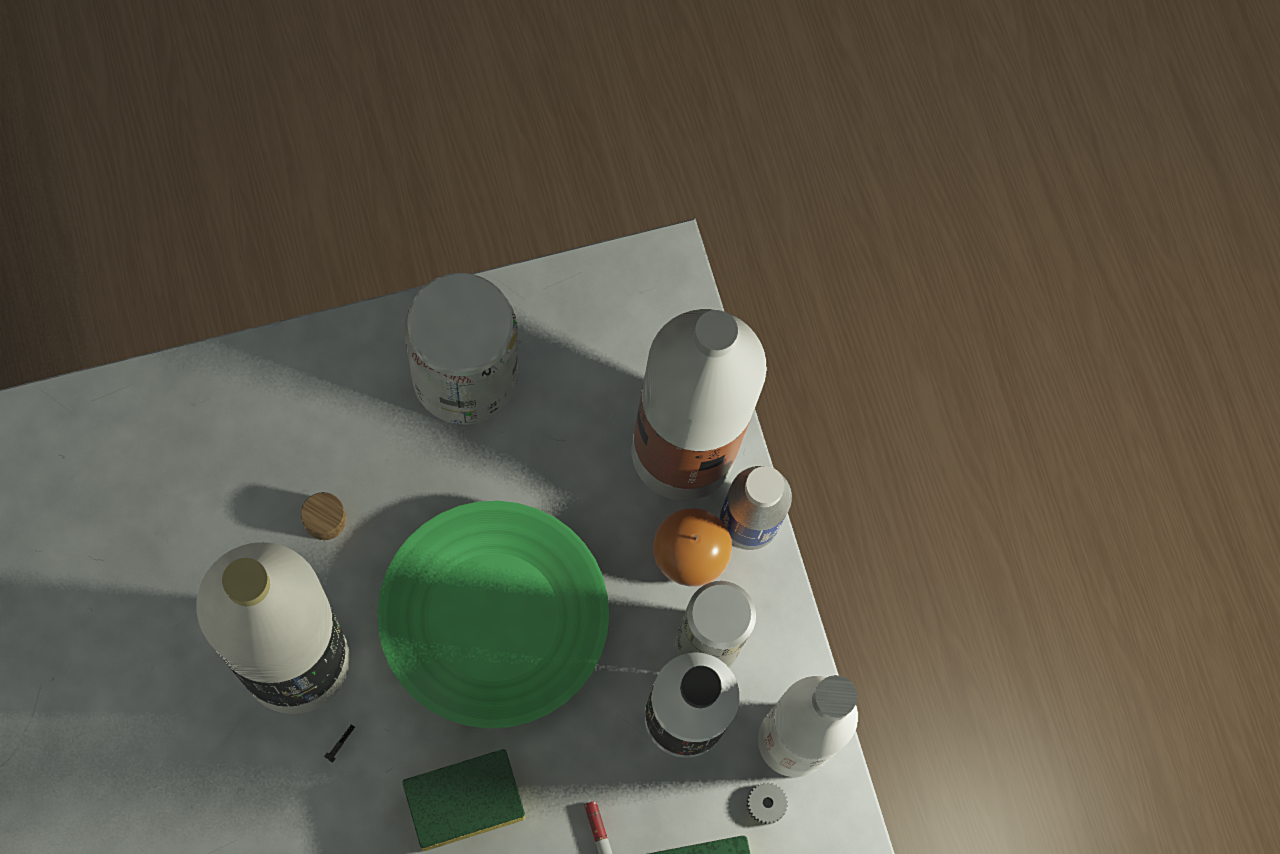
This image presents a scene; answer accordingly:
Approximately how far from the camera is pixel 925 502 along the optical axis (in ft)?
7.771

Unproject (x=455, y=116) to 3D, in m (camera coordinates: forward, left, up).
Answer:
(2.475, 0.226, 0.381)

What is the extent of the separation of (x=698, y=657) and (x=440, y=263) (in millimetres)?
994

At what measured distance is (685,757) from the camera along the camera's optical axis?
5.373 ft

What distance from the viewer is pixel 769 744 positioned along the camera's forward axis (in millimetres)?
1585

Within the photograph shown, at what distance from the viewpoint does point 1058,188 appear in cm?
249.2

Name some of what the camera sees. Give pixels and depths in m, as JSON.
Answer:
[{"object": "cylinder", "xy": [323, 516], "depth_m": 1.654}, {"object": "can", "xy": [717, 622], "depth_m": 1.535}]

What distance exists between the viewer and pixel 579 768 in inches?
64.23

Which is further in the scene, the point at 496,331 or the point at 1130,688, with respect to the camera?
the point at 1130,688

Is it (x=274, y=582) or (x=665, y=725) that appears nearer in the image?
(x=274, y=582)

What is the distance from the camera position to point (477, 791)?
5.207ft

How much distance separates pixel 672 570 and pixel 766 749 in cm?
16.2

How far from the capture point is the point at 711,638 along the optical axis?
60.30 inches

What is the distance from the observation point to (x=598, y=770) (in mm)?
1632

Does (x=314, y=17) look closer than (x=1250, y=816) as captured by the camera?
No

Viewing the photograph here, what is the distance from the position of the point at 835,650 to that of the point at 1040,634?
24.0 cm

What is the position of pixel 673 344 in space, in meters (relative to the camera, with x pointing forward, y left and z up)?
(1.460, -0.024, 0.060)

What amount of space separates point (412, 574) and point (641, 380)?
258mm
